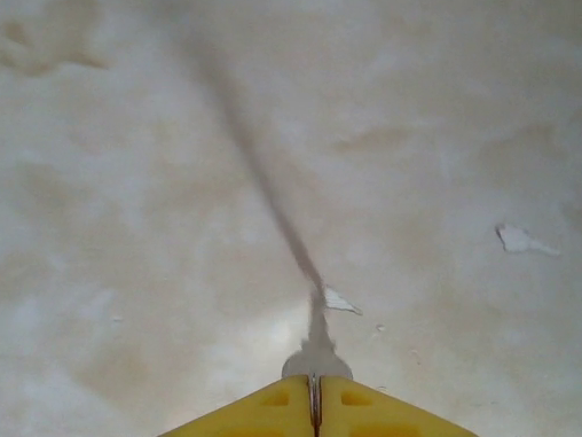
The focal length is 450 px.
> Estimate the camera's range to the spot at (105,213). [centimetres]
around 15.0 centimetres
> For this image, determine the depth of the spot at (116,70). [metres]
around 0.149 metres
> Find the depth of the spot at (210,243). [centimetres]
around 14.0 centimetres
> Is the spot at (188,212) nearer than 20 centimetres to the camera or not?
yes
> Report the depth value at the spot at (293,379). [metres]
around 0.087 metres
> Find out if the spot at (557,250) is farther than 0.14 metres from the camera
no
